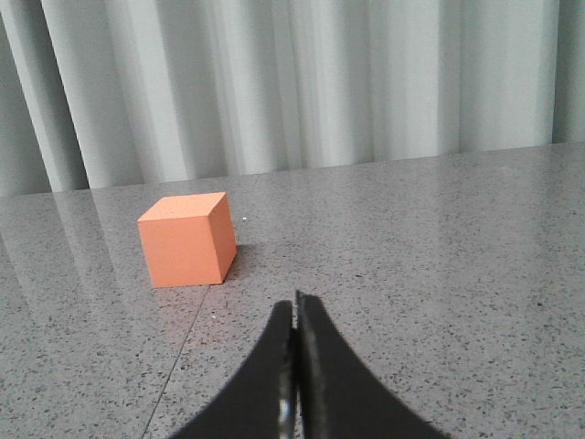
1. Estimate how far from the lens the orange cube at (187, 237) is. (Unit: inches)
14.3in.
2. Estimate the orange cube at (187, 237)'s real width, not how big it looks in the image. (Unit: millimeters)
82mm.
